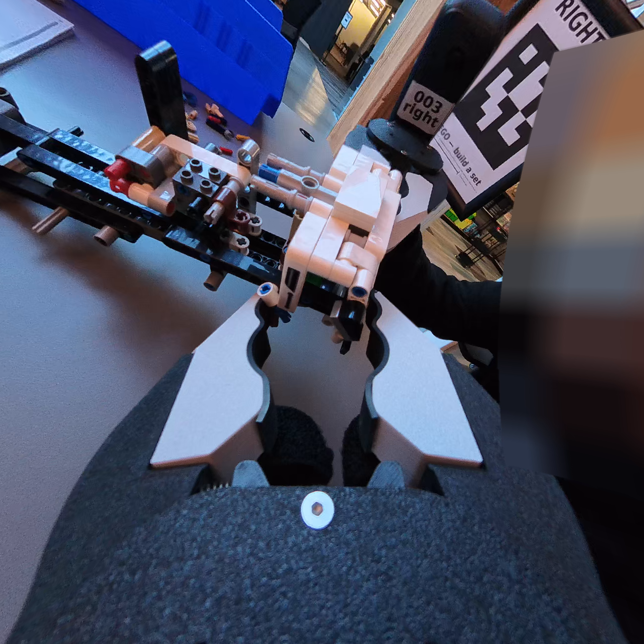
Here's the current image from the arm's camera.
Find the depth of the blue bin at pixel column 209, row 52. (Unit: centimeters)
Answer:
Somewhere near 30.5 centimeters.
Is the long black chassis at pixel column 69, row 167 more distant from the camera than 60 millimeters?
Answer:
Yes.
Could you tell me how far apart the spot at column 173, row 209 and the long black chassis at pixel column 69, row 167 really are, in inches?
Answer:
Around 2.2 inches, point to point.
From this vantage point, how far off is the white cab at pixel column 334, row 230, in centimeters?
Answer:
Close to 9.8 centimeters.
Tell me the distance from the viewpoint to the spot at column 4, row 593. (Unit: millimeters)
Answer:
It's 80 millimeters away.
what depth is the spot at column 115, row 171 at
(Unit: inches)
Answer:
Looks like 4.3 inches.
